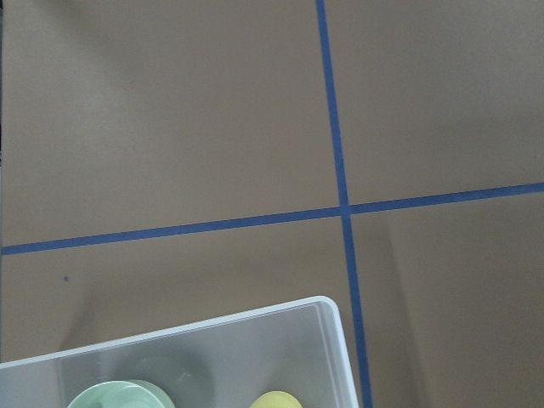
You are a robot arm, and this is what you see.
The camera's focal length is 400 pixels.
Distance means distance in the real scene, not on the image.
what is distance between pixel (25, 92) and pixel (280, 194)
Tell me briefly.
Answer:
Straight line: 34.2 cm.
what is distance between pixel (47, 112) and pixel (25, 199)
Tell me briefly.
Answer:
Straight line: 10.8 cm.
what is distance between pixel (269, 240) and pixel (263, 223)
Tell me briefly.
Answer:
Straight line: 2.0 cm.
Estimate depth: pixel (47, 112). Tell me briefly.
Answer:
Looks like 48.0 cm.
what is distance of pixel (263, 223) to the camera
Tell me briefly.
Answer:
About 43.8 cm from the camera.
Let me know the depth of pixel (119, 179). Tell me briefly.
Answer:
About 46.0 cm from the camera.
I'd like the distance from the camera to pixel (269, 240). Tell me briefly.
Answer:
Its depth is about 43.4 cm.
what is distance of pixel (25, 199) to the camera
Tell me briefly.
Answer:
I'd say 46.8 cm.
